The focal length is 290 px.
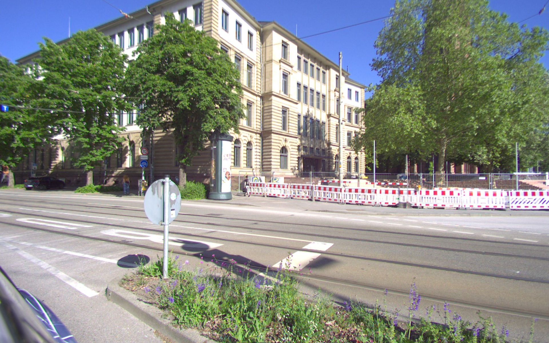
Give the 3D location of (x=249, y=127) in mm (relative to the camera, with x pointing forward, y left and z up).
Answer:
(33289, 2472, 4846)

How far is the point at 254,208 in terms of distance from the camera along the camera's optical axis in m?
15.4

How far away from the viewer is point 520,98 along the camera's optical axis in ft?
76.1

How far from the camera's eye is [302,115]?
1574 inches

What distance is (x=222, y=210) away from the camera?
45.0 ft

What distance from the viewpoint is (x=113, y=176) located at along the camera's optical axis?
33.4m

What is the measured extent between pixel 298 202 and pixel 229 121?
279 inches

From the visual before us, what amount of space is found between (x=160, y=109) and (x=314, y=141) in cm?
2628

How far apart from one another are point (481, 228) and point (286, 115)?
29.5 m

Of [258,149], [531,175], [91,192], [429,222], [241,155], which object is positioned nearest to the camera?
[429,222]

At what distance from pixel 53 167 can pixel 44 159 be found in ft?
9.52

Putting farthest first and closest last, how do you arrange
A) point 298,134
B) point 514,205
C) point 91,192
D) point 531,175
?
point 531,175 > point 298,134 > point 91,192 > point 514,205

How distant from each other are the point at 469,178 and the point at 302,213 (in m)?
59.8

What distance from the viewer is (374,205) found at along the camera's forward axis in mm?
18399

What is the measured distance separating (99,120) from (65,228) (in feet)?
91.4

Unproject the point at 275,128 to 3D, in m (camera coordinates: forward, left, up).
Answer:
(34.48, -0.62, 4.91)

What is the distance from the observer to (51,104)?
905 inches

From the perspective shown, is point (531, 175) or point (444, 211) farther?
point (531, 175)

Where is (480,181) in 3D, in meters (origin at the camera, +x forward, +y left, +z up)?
(53.65, -39.53, -1.94)

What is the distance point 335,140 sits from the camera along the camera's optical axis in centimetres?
4660

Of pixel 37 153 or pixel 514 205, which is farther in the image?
pixel 37 153

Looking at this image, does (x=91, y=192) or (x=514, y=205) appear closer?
(x=514, y=205)

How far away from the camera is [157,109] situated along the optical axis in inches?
692
